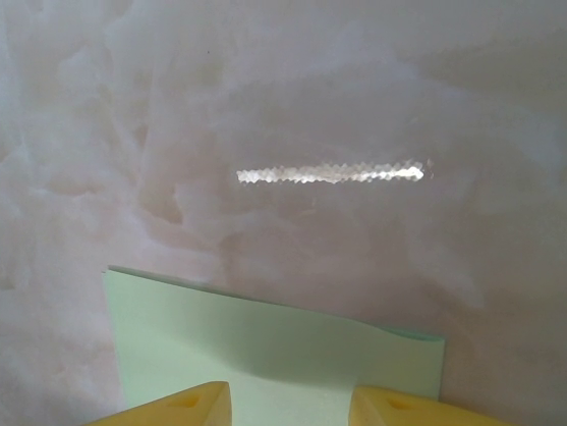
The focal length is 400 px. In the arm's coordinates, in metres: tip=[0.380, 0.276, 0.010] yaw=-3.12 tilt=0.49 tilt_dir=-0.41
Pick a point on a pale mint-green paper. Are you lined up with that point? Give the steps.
Pale mint-green paper: pixel (292, 364)
Going straight down, the gripper lands at: (303, 391)
Offset right in the image: about -0.003 m
Offset up in the image: about 0.007 m
Image right, in the arm's axes = (cos(yaw), sin(yaw)) = (cos(-3.12), sin(-3.12)) = (-1.000, -0.022)
Image up, in the arm's axes = (-sin(yaw), cos(yaw)) = (0.022, -1.000)
Move = offset right * image right + offset up * image up = -0.003 * (-1.000, -0.022) + 0.007 * (0.022, -1.000) = (0.003, -0.007) m
Goal = tip + move = (0.380, 0.276) + (0.003, -0.007) = (0.383, 0.269) m
Distance to move = sqrt(0.003^2 + (-0.007)^2) = 0.008 m
Lined up (within 0.02 m)? 0.008 < 0.02, so yes
